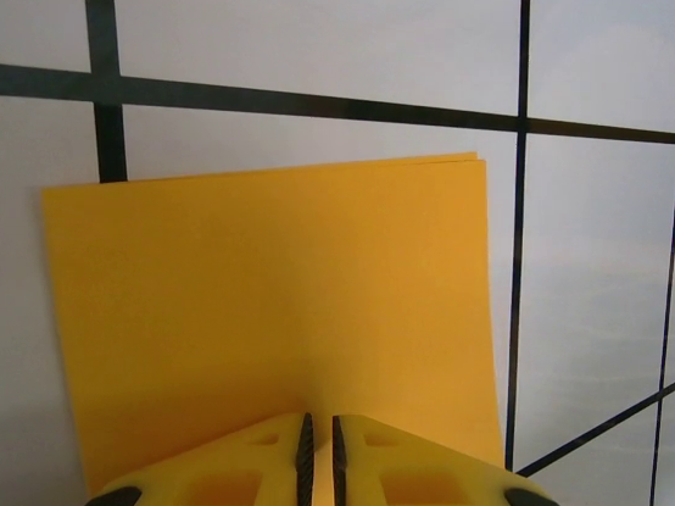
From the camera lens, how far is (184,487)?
0.07 m

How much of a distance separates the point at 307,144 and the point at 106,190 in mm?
36

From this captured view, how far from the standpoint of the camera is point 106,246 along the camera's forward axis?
70mm

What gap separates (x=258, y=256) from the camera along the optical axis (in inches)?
3.36

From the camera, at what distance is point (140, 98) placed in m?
0.07

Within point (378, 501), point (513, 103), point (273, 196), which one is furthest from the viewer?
point (513, 103)

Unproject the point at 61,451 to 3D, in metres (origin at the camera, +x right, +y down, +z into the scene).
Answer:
(-0.041, 0.030, 0.069)

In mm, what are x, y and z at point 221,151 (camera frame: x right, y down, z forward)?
(-19, -17, 80)

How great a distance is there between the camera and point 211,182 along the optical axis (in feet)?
0.26

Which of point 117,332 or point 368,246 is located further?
point 368,246

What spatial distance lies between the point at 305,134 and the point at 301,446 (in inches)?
2.13

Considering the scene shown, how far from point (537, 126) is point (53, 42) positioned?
0.11 metres

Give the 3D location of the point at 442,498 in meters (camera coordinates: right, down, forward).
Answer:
(0.015, 0.036, 0.070)

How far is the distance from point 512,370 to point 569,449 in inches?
1.90

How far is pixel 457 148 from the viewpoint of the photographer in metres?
0.11

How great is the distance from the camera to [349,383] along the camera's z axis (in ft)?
0.33

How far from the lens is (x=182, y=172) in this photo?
0.249ft

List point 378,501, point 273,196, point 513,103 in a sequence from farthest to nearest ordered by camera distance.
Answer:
point 513,103 → point 273,196 → point 378,501

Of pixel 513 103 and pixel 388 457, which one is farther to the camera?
pixel 513 103

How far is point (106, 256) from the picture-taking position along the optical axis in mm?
70

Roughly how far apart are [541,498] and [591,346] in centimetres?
11.3
